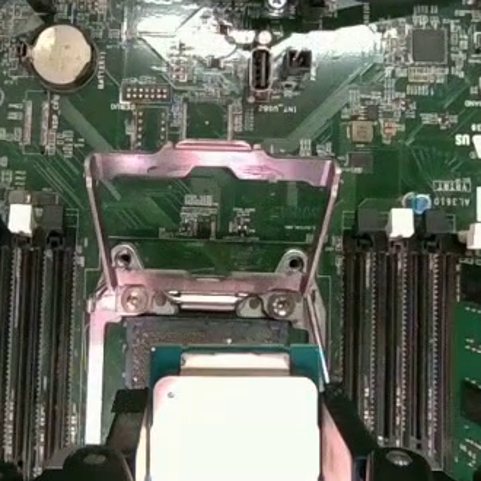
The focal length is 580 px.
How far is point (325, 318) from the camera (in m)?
0.185
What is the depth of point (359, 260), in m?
0.186
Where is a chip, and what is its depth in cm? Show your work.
Pixel: (427, 42)
Endpoints: (410, 46), (446, 46)
Span in the image = 446 - 410 = 36 px
True span ≈ 1.2 cm
Distance from the camera = focal length · true span / span in the image = 580 · 1.2 / 36 = 19.3 cm
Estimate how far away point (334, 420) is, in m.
0.132
